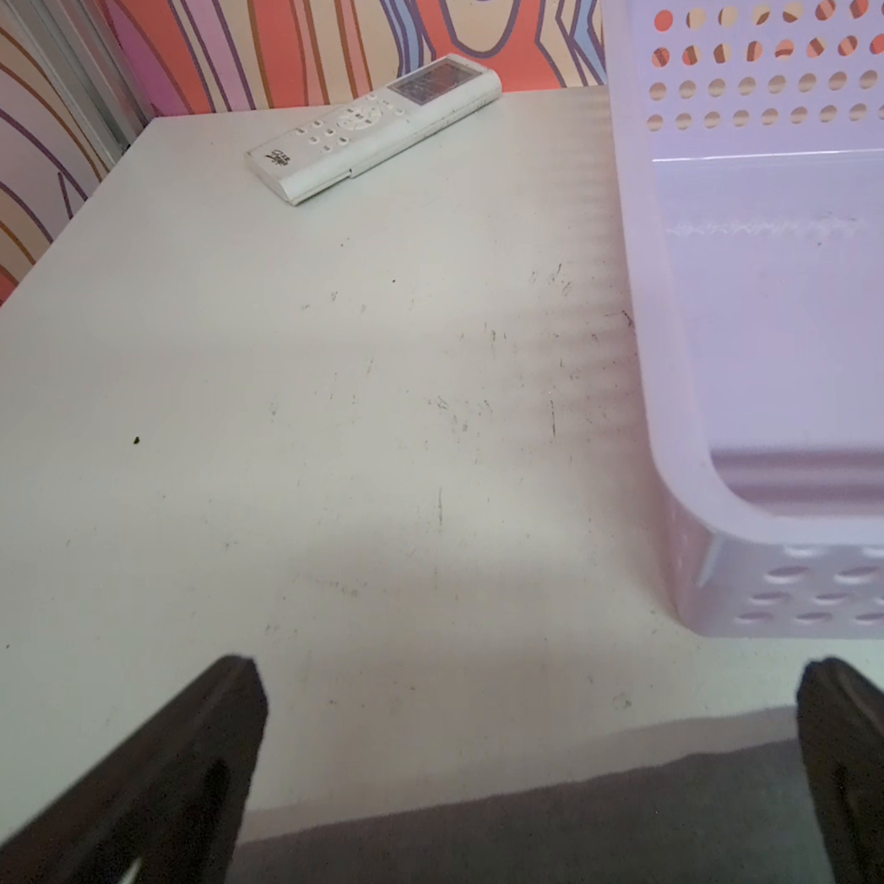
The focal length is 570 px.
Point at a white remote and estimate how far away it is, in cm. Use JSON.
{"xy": [372, 126], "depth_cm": 33.1}
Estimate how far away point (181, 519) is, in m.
0.202
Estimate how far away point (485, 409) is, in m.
0.221
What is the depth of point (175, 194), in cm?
33.9
